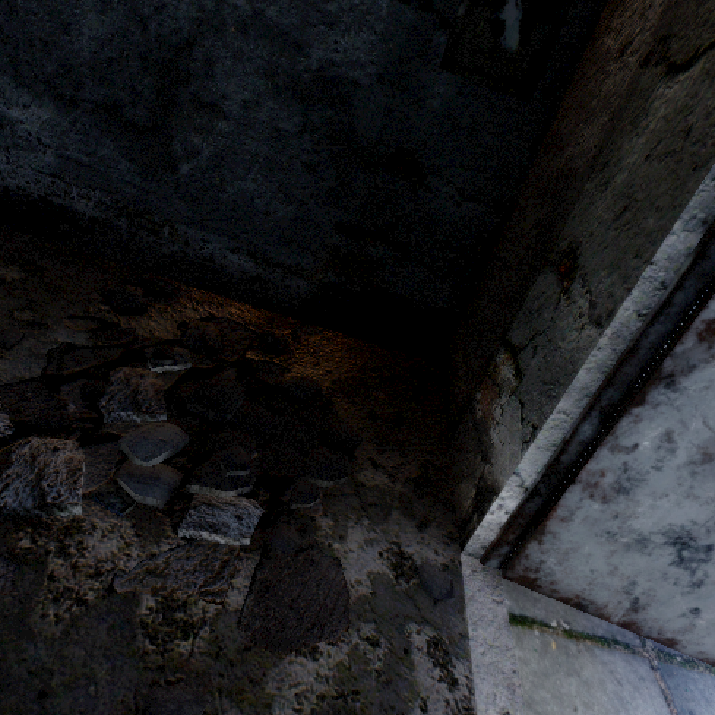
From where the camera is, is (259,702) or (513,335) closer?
(259,702)

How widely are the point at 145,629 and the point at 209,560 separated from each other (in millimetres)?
309

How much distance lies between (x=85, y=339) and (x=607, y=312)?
2680 millimetres

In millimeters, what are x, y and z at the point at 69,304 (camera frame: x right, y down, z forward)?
(-1760, -315, 3001)

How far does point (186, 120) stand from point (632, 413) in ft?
9.98

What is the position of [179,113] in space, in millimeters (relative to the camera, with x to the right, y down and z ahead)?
(-1108, -1526, 3066)

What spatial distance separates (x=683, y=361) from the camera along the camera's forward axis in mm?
1506

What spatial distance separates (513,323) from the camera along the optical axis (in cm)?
244

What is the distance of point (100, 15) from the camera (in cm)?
286

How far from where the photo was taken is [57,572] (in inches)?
65.1

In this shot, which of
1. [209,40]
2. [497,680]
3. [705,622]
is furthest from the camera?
[209,40]

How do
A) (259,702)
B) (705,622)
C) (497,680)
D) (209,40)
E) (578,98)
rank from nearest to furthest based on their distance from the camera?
(259,702), (497,680), (705,622), (578,98), (209,40)

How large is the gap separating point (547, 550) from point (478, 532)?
1.00ft

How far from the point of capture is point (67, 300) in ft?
9.96

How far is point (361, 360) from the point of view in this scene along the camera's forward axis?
11.3 ft

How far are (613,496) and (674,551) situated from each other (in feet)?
1.24

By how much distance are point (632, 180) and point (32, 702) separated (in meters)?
2.56

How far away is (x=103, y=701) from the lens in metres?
1.38

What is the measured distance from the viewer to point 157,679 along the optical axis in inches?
57.5

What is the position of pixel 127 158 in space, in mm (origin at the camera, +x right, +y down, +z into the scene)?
(-1504, -1306, 3236)

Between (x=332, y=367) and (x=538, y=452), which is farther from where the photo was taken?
(x=332, y=367)

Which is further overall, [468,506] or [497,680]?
[468,506]

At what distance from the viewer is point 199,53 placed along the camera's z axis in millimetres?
2894
